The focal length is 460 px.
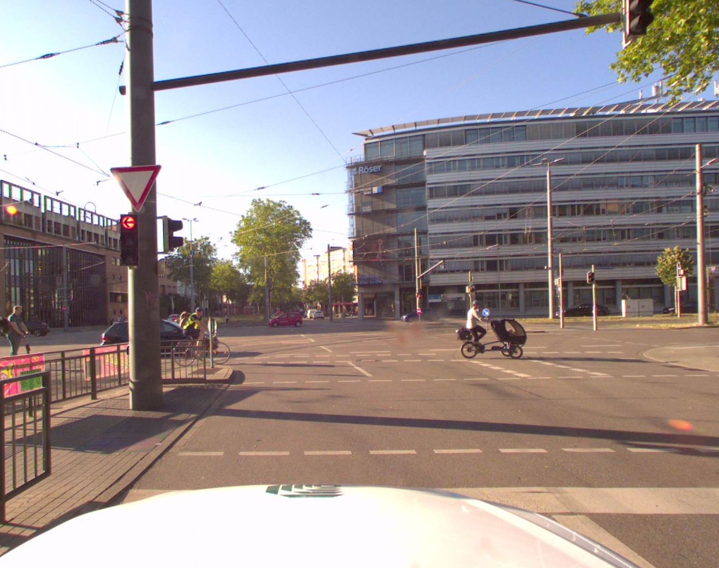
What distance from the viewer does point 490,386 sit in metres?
9.36

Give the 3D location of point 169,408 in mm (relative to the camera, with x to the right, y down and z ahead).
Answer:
(-3097, 1985, 7007)

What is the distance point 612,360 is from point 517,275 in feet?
161

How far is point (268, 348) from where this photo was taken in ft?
64.9

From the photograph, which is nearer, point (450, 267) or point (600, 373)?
point (600, 373)

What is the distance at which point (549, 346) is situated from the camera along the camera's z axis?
1856cm

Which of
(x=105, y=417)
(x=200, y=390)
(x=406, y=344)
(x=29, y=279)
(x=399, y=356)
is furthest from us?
(x=29, y=279)

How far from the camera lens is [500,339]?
14.7 metres

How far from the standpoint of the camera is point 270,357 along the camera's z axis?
1530cm

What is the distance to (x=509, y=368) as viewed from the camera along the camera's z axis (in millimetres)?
12327

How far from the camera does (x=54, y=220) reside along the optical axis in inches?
2602

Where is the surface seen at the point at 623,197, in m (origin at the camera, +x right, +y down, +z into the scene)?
(32.07, -10.42, 63.22)

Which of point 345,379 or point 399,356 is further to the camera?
point 399,356

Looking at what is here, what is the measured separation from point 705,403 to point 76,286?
248 feet

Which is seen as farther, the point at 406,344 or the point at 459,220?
the point at 459,220

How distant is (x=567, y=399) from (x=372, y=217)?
191 feet

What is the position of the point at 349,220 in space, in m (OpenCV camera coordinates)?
(-1.84, -8.65, 64.85)

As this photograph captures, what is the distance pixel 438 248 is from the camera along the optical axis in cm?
6228

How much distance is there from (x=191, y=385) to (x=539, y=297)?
59.8 m

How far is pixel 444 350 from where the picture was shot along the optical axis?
679 inches

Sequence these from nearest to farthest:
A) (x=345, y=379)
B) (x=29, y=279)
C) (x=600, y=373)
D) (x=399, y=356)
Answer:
(x=345, y=379), (x=600, y=373), (x=399, y=356), (x=29, y=279)

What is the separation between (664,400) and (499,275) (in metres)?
54.9

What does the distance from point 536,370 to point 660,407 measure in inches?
165
